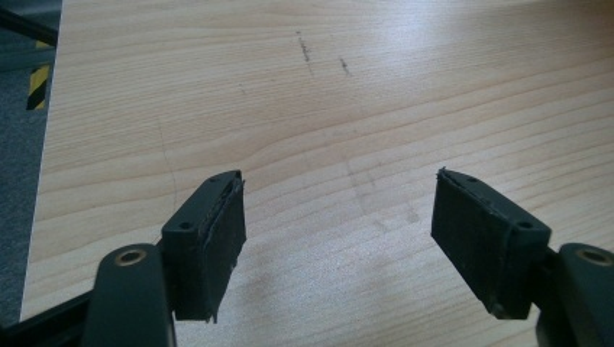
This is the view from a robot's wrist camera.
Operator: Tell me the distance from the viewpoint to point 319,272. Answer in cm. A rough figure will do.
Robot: 14 centimetres
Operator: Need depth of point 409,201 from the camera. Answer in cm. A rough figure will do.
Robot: 16 centimetres
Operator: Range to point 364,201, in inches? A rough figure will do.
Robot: 6 inches
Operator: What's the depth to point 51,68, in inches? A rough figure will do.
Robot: 41 inches
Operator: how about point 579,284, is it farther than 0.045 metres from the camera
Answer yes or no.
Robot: Yes
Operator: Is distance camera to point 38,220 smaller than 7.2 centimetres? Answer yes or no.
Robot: No
